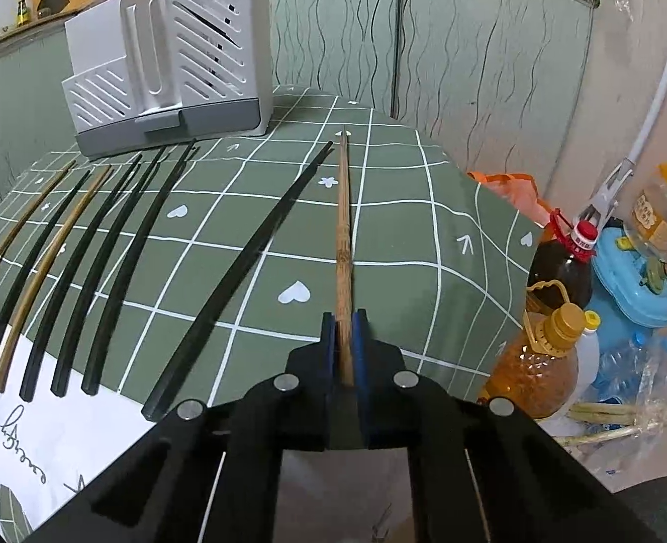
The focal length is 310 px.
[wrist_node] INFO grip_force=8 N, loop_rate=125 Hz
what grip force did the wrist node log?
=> The logged grip force was 8 N.
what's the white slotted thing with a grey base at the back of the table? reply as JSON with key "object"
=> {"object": "utensil holder"}
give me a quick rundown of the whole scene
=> A black two-jaw gripper is reaching over a table with a green checked cloth, with a light wooden chopstick between its jaws. More chopsticks, black and wooden, are laid out to the left near a white slotted holder. Bottles and other household clutter sit off to the right of the table.
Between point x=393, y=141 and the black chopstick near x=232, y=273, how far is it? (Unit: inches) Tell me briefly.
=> Straight line: 7.6 in.
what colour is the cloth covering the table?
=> Dark green with white lines
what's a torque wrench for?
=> It tightens a bolt or nut to a set torque.
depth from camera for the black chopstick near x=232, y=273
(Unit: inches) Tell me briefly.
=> The depth is 6.2 in.
